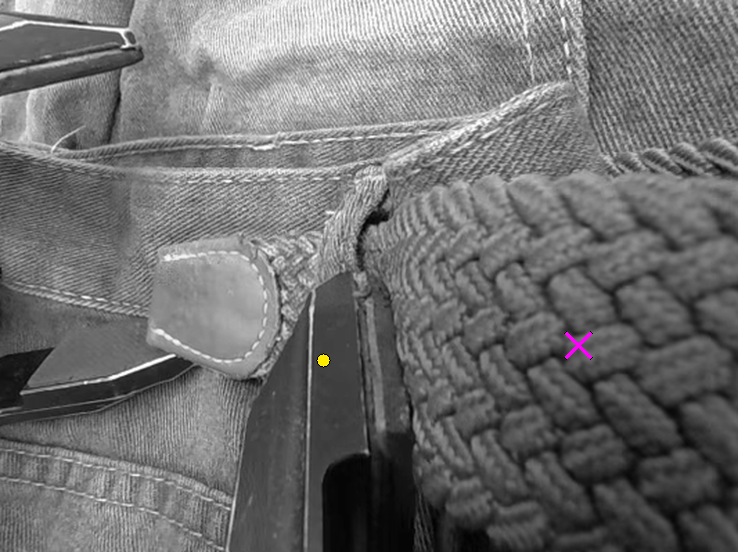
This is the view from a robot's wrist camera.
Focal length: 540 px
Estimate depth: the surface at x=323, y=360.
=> 6.7 centimeters
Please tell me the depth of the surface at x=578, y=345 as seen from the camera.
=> 5.4 centimeters
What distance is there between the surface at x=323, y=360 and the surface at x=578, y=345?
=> 3.0 centimeters
